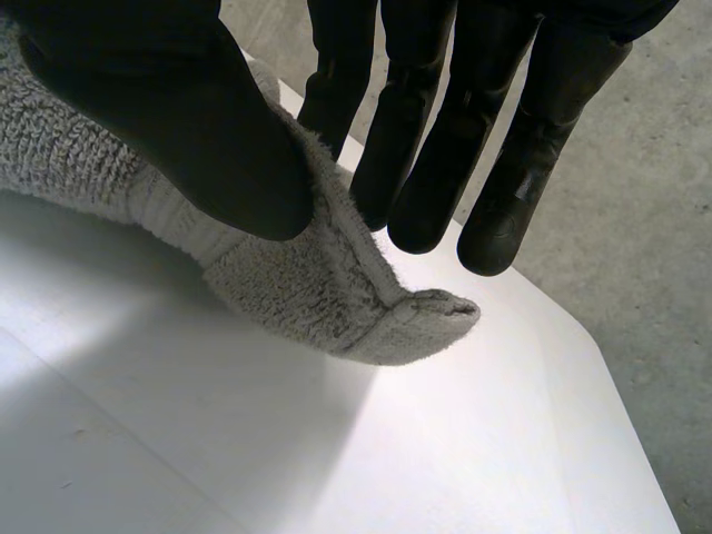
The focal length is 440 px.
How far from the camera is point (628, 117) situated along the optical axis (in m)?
0.54

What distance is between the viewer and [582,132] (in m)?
0.56

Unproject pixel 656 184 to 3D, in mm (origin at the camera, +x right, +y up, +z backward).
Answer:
(386, 101, -550)

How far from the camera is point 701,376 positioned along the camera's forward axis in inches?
24.19

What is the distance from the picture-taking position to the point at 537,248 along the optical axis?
61.9cm

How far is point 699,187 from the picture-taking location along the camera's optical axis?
538 mm

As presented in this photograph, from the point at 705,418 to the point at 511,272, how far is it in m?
0.37

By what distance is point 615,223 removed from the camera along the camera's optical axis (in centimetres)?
57.9

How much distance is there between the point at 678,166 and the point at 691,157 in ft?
0.05

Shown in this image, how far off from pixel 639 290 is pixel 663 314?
4.8cm

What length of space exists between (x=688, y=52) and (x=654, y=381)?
1.443 feet

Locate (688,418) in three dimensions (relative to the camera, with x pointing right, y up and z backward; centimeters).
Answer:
(49.6, -23.0, -64.1)

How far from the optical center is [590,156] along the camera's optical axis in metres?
0.56

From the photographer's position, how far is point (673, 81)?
510 millimetres

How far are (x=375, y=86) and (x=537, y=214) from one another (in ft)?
0.94

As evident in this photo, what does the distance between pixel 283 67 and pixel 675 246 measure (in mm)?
590

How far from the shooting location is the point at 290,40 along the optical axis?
0.62 metres

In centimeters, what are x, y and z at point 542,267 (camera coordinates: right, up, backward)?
(27.2, -0.6, -62.6)
